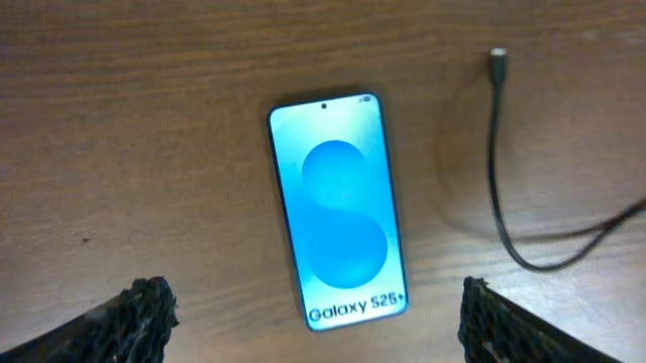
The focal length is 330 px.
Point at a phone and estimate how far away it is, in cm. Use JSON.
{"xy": [326, 132], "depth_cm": 21.4}
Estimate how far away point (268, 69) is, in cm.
21.4
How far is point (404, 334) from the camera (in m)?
0.25
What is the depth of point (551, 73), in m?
0.24
